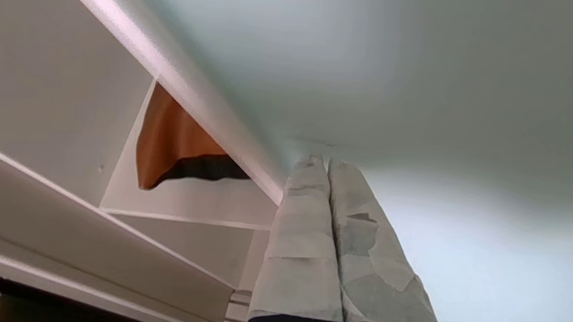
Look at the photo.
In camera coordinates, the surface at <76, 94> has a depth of 58.7 centimeters.
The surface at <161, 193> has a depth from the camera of 58.1 centimeters.
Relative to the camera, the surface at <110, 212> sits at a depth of 61.5 centimeters.
